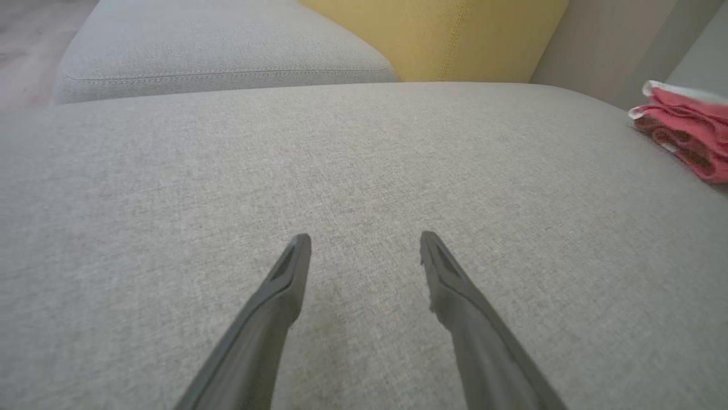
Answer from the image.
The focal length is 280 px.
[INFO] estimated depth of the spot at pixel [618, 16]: 488 mm
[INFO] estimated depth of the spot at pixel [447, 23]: 489 mm
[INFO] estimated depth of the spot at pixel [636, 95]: 536 mm
